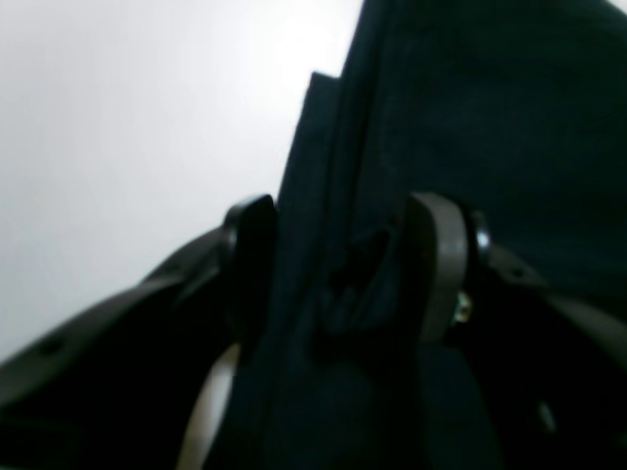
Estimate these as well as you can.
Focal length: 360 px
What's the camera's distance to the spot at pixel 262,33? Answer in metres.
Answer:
about 0.130 m
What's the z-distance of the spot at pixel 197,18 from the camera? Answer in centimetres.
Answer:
about 12.8 cm
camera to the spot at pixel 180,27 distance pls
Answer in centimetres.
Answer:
about 12.7 cm
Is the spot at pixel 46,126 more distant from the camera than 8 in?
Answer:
no
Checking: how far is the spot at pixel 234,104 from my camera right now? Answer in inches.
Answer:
about 5.1 in
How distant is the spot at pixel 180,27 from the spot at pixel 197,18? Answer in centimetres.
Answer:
about 0.7 cm
